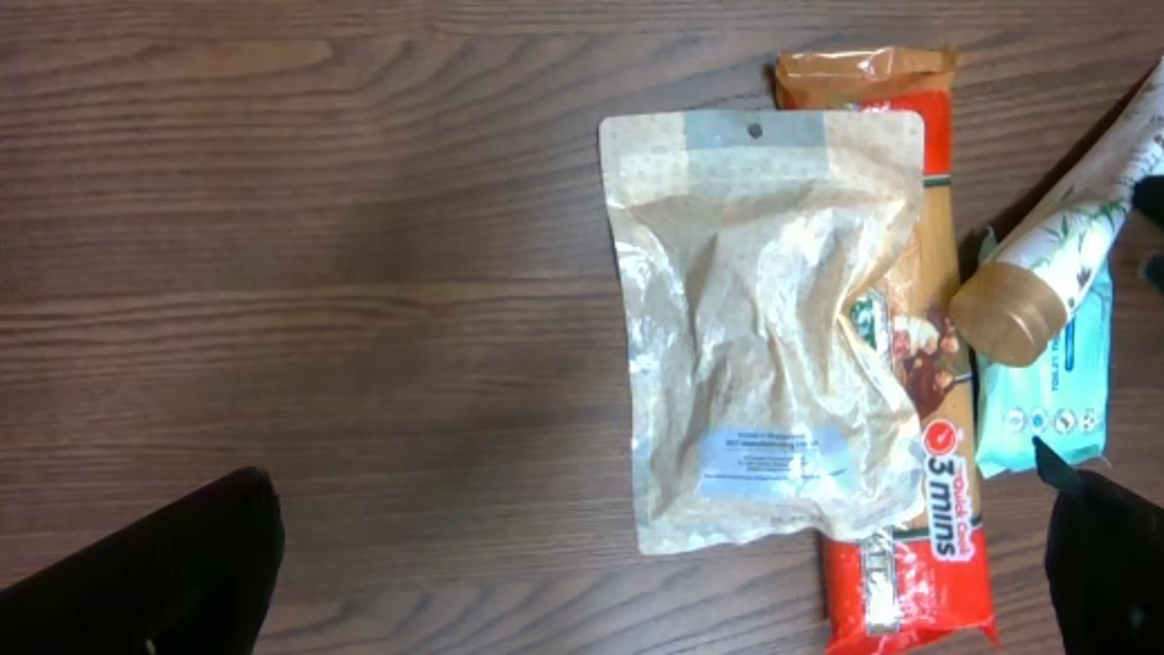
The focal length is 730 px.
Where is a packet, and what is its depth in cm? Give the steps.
Location: (763, 198)
Endpoints: (759, 112), (795, 530)
Apparent span = √((795 − 759)² + (530 − 112)²) = 420 px
True span ≈ 21.5 cm
Depth = focal length × true span / apparent span = 730 × 21.5 / 420 = 37.4 cm
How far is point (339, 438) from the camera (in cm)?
37.0
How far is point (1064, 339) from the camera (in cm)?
39.0
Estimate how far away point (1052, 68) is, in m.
0.411
